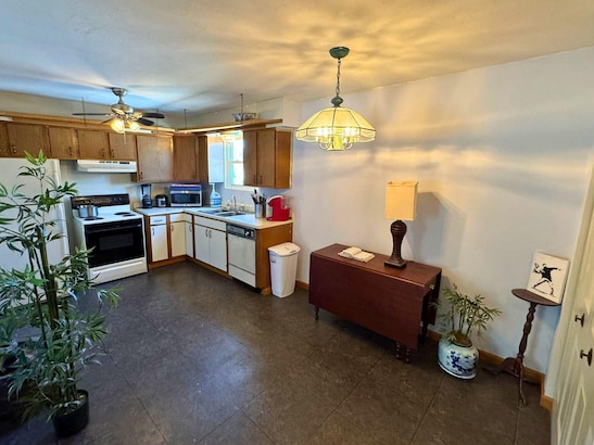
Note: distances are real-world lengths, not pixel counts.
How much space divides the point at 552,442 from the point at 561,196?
5.16 ft

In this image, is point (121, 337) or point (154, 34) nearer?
point (154, 34)

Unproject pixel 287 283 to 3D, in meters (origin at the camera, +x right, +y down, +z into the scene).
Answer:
(-0.15, 0.78, 3.54)

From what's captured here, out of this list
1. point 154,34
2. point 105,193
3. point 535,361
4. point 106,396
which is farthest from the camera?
point 105,193

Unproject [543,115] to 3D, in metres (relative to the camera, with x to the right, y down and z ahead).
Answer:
(1.76, -0.77, 2.10)

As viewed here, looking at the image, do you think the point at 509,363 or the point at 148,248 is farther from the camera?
the point at 148,248

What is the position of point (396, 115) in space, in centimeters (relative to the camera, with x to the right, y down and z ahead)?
(96, -105, 274)

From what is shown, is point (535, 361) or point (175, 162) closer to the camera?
point (535, 361)

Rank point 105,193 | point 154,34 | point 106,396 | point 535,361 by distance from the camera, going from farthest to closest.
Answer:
1. point 105,193
2. point 535,361
3. point 106,396
4. point 154,34

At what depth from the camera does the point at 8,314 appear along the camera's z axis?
1301 mm

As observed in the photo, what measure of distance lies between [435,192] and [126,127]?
326 cm

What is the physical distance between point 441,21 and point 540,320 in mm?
2257

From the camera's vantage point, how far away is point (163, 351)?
2.41m

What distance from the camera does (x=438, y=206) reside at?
2.63 metres

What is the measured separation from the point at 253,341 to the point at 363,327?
3.50ft

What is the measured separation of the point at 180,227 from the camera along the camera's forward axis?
4.40m

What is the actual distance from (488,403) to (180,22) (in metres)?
3.20

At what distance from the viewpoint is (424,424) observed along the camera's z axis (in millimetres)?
1893

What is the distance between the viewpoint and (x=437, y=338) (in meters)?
2.80

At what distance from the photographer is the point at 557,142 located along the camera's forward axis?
207 cm

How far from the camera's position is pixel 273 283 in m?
3.54

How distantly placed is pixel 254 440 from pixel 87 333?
1.18 m

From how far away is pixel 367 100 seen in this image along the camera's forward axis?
291cm
